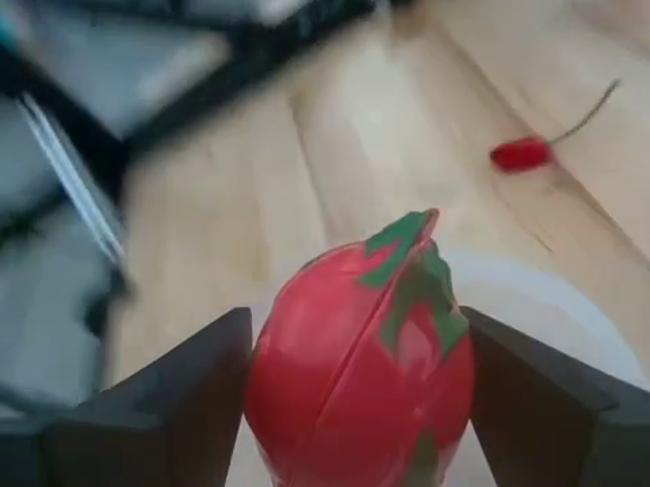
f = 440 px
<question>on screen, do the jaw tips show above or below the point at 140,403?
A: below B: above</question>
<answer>B: above</answer>
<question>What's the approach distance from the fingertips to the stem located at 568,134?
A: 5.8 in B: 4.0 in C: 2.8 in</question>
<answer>A: 5.8 in</answer>
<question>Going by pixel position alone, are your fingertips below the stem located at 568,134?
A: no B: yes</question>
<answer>B: yes</answer>
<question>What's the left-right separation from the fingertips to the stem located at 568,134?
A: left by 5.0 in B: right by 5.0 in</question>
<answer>B: right by 5.0 in</answer>
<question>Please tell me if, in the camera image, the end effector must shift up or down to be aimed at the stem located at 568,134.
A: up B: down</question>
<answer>A: up</answer>
